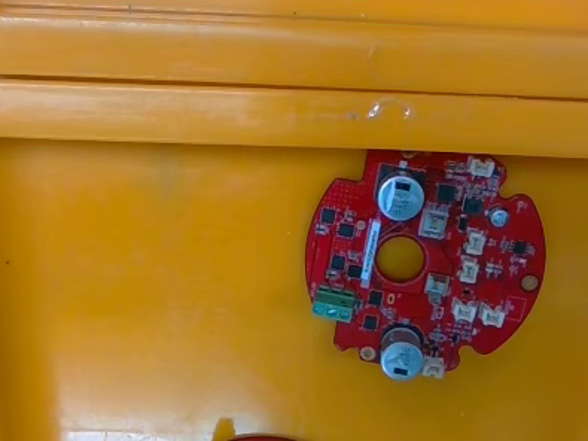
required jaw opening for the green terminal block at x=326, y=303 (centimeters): 1.5
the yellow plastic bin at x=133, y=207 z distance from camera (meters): 0.227
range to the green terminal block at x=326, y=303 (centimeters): 22.5
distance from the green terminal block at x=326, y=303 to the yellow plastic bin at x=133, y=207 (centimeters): 8.4
